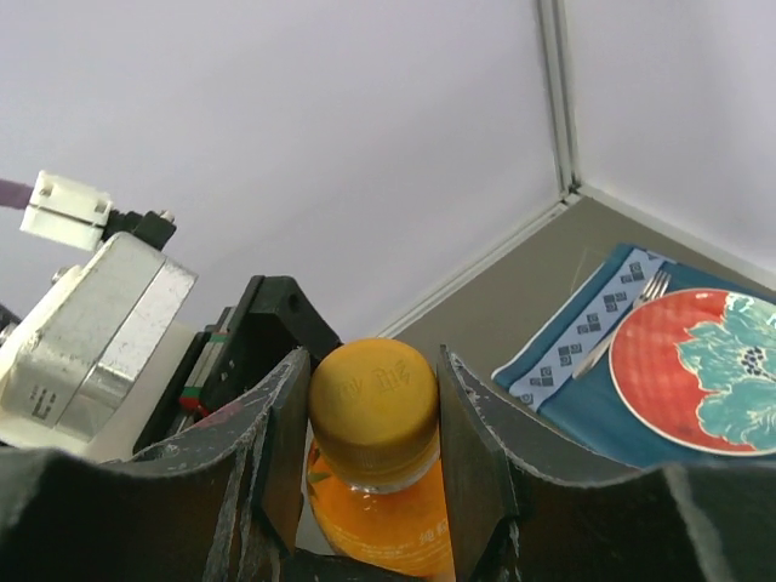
Prompt: What's the minimum gripper opening that fits around the cap? Answer in a sentence.
Response: To fit around the cap, the fingers should spread 3.5 cm.

Prompt: Not the pixel distance, the real one: how far is the blue placemat at pixel (586, 406) from the cap at pixel (372, 405)? Answer in a sentence.
Response: A string stretched from the blue placemat at pixel (586, 406) to the cap at pixel (372, 405) would measure 53.6 cm.

Prompt: depth of the cap
Answer in a sentence.
Response: In camera coordinates, the cap has a depth of 13.0 cm.

Prompt: i need the depth for the bottle
Answer in a sentence.
Response: Along the camera's viewing axis, the bottle is 14.0 cm out.

